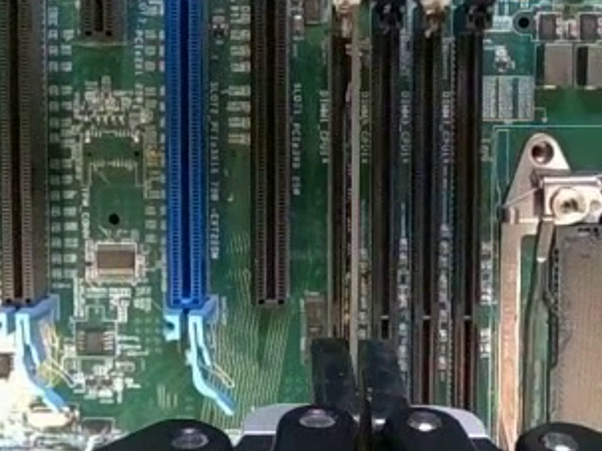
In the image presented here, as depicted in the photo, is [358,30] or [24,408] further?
[24,408]

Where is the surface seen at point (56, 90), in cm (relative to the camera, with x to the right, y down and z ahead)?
(-6.1, -3.4, 19.2)

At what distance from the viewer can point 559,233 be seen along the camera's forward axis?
0.20 m

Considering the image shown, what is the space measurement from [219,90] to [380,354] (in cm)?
7.9

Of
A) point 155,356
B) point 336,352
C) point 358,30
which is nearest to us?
point 336,352

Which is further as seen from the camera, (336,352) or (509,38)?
(509,38)

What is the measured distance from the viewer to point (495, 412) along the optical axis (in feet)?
0.67

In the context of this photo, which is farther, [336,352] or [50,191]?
[50,191]

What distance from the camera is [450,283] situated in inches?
7.77

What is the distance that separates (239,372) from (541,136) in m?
0.10

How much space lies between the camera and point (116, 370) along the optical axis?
202 millimetres

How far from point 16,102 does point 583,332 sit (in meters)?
0.15

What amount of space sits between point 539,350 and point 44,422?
12.6 centimetres

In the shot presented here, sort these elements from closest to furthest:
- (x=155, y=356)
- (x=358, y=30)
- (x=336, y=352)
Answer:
1. (x=336, y=352)
2. (x=358, y=30)
3. (x=155, y=356)

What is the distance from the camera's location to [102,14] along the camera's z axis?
0.18 meters

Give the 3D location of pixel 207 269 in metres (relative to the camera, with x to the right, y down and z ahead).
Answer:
(-0.023, 0.011, 0.198)

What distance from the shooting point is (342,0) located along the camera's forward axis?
172mm

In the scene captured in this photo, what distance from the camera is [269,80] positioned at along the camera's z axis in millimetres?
187

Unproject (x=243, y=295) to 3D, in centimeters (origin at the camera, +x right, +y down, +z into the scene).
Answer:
(-1.5, 1.7, 20.0)

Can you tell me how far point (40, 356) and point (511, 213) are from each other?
0.396ft

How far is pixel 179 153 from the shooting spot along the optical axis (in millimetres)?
186

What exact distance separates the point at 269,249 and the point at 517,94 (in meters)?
0.07

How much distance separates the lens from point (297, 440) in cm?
10.9
